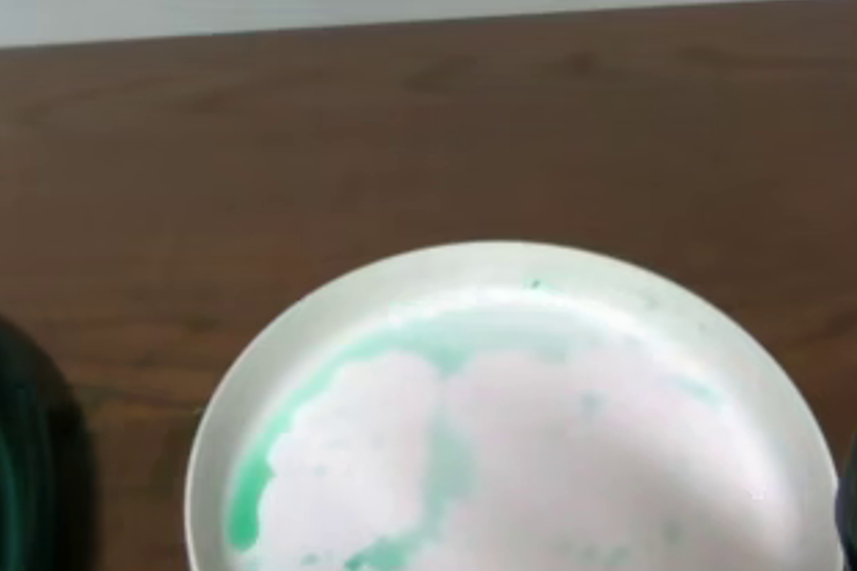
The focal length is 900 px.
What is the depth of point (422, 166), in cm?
46.8
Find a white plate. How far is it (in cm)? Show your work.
Location: (513, 470)
Edge pixels: (191, 459), (830, 459)
Span in the image = 830 − 191 = 639 px
Real span ≈ 19.3 cm
Distance from the camera = focal length × real span / span in the image = 900 × 19.3 / 639 = 27.2 cm
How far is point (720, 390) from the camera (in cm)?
29.5
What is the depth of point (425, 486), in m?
0.283
